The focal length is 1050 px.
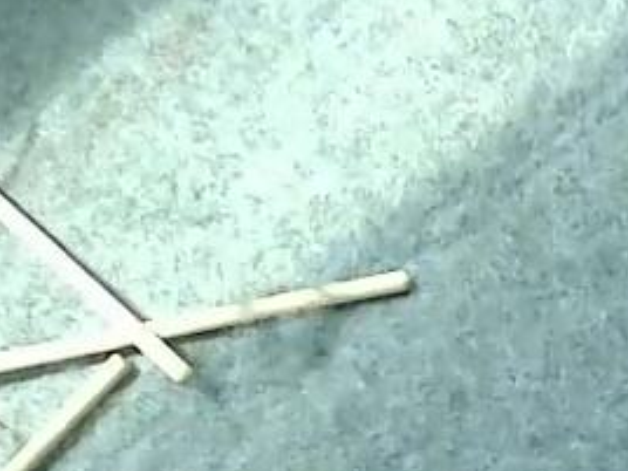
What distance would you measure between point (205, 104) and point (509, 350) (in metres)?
0.12

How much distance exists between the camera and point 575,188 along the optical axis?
10.93 inches

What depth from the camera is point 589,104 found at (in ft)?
0.93

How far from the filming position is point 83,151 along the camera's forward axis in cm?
32.4

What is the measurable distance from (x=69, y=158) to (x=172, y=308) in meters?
0.06

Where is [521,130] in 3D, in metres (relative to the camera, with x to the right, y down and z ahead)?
(0.056, -0.029, 0.287)

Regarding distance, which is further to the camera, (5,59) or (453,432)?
(5,59)

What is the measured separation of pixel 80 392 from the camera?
0.30 meters

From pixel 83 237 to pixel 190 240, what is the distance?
0.108ft

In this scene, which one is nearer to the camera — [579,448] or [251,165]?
[579,448]

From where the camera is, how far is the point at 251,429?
282mm

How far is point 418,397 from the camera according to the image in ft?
0.89

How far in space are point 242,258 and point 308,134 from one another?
40mm

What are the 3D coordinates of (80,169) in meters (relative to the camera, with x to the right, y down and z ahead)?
(-0.067, -0.018, 0.322)

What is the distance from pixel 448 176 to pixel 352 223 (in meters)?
0.03

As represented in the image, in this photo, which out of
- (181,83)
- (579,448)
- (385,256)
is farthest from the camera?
(181,83)

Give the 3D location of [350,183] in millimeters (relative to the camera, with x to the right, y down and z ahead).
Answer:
(10, -14, 297)

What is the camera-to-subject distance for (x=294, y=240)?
297 millimetres

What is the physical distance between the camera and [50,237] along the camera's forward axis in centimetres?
31.5

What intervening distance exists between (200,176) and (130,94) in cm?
3.6

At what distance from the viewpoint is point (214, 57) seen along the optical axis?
1.056ft

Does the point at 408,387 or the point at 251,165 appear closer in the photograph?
the point at 408,387

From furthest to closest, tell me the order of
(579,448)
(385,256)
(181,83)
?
(181,83)
(385,256)
(579,448)
